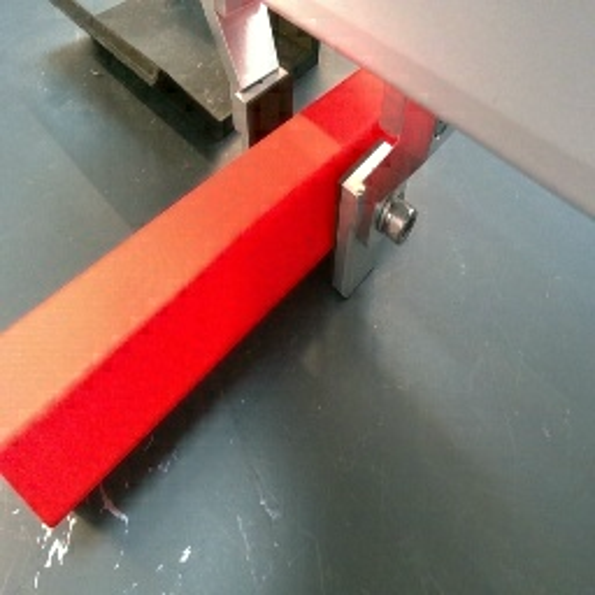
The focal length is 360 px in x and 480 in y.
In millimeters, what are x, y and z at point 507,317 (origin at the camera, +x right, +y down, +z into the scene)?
(81, 6, 134)

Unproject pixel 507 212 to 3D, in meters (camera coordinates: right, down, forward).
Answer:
(0.095, -0.028, 0.158)

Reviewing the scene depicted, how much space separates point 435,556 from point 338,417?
39 millimetres

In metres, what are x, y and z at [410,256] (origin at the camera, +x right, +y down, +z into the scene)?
(0.048, -0.012, 0.146)

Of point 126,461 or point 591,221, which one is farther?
point 591,221

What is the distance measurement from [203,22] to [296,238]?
6.11 inches

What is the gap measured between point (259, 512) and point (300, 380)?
3.4 cm

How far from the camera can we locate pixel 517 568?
0.320 ft

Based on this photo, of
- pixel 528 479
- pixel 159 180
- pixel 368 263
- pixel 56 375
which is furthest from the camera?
pixel 159 180

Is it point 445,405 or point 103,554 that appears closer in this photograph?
point 103,554

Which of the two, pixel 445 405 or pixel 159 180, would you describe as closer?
pixel 445 405

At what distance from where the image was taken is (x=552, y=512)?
0.10 metres

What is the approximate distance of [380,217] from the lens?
0.411ft

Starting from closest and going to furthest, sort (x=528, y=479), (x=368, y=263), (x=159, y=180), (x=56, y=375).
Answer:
(x=56, y=375) < (x=528, y=479) < (x=368, y=263) < (x=159, y=180)

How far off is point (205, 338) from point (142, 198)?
0.08m

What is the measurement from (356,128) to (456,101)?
0.213ft

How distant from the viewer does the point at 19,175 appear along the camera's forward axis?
0.17 metres

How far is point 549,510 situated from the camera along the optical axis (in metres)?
0.10

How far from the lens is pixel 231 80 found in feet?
0.46

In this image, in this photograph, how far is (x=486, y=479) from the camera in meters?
0.11

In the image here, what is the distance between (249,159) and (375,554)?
0.10 metres

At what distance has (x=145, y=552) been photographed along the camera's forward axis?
9.8cm

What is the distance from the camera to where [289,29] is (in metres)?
0.21
